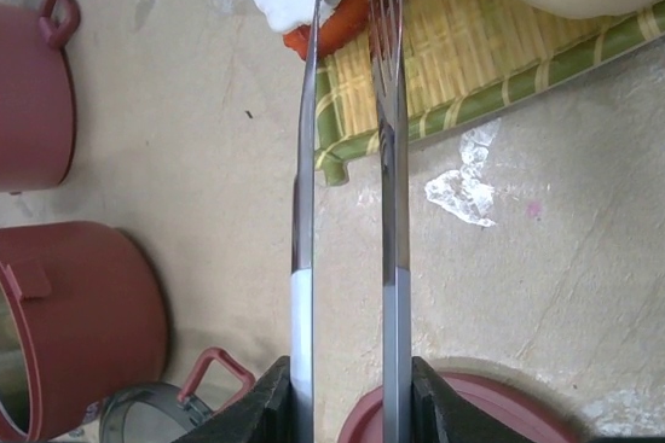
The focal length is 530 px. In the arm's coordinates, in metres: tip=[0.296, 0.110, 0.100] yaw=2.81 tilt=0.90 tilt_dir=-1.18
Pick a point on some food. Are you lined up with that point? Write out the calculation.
Food: pixel (290, 12)
Where the gripper would land if lowered straight down: (491, 307)
Gap right in the image: about -0.057 m
Gap up in the image: about 0.111 m
Image right, in the arm's axes = (cos(yaw), sin(yaw)) = (cos(2.81), sin(2.81)) = (-0.946, 0.326)
Image up, in the arm's axes = (-sin(yaw), cos(yaw)) = (-0.326, -0.946)
Move = gap right * image right + gap up * image up = -0.057 * (-0.946, 0.326) + 0.111 * (-0.326, -0.946) = (0.018, -0.124) m
New position = tip + move = (0.296, 0.110) + (0.018, -0.124) = (0.314, -0.014) m
Distance to move = sqrt(0.018^2 + (-0.124)^2) = 0.125 m
Lined up (within 0.02 m)? 0.125 >= 0.02, so no
